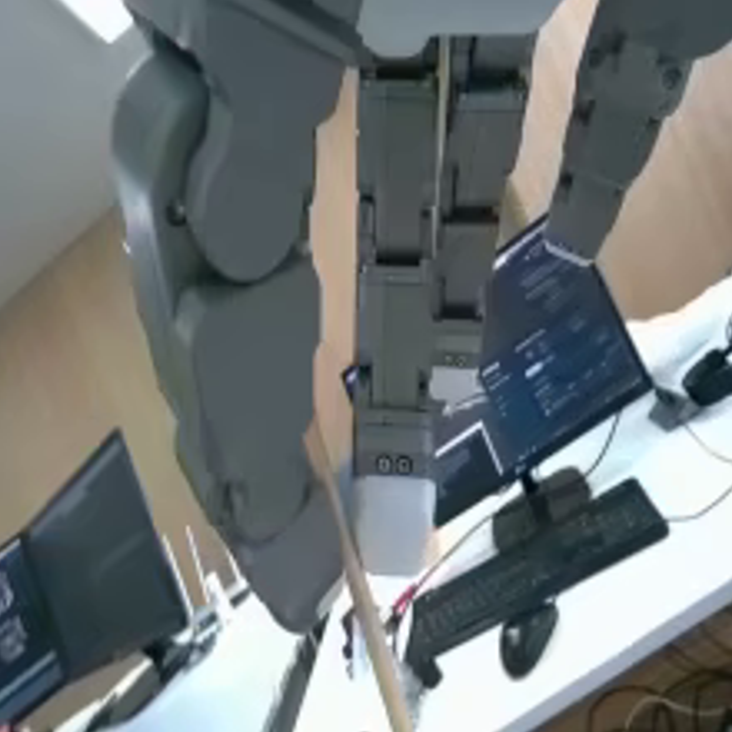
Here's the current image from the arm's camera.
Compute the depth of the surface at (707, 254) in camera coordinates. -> 2223 mm
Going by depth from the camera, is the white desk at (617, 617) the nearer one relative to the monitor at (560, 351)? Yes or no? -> Yes
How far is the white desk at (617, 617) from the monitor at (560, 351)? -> 415 mm
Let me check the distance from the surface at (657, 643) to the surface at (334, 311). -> 2280 mm
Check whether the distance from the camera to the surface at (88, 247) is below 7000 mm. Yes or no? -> Yes
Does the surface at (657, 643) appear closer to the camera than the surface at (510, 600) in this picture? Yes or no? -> Yes
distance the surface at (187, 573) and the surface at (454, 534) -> 2329 mm
